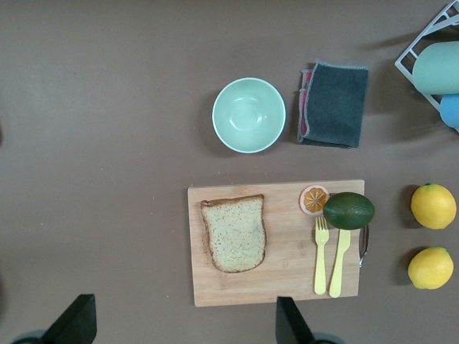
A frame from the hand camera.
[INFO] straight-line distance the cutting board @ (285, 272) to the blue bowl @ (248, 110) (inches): 12.3
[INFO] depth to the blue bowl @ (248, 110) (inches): 21.1
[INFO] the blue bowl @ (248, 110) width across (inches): 4.7
